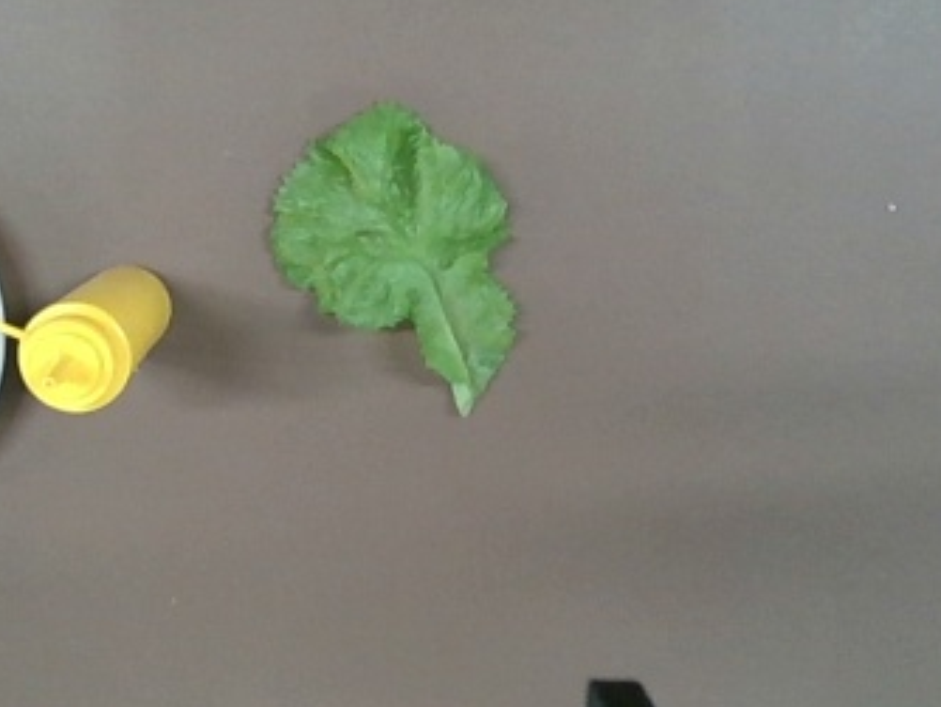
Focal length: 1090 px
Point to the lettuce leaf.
(x=395, y=232)
